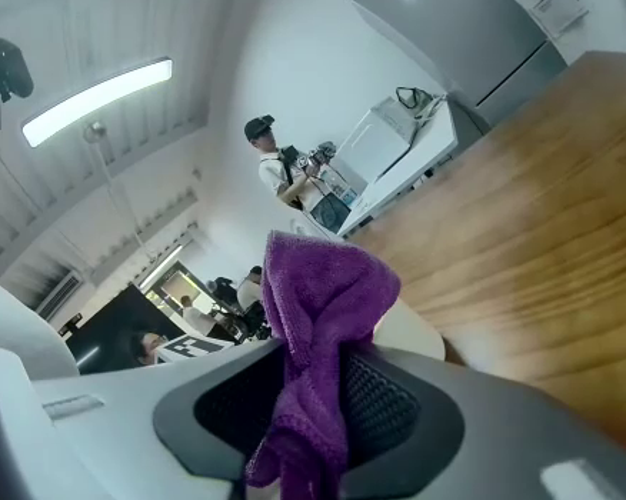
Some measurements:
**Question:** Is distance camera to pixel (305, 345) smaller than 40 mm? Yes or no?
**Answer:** No

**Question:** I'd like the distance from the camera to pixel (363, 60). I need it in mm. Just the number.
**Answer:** 1339

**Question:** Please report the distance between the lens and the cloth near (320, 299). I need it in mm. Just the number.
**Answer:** 103

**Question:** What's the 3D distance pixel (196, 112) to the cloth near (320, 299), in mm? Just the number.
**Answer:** 3459

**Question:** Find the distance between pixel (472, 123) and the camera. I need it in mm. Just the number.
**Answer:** 1012

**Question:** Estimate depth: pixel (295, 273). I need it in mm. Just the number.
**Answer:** 102

